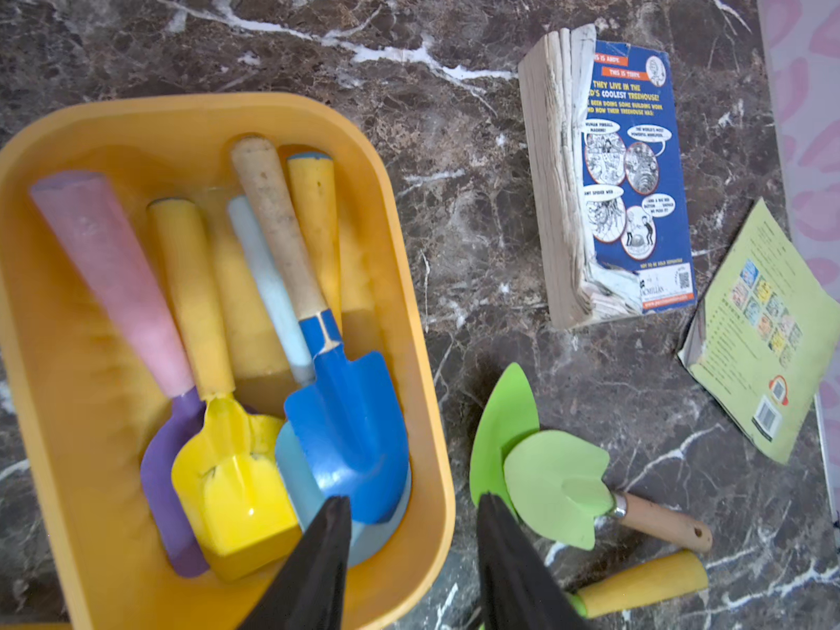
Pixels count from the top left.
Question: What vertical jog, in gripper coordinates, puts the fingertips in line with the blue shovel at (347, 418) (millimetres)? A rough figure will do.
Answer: down: 49 mm

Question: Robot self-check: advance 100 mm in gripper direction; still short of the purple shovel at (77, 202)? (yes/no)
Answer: no

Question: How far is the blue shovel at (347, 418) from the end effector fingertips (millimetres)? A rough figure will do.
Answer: around 107 mm

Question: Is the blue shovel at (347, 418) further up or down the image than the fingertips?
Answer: up

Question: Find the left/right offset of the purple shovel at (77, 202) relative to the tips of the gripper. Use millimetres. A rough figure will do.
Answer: left: 135 mm

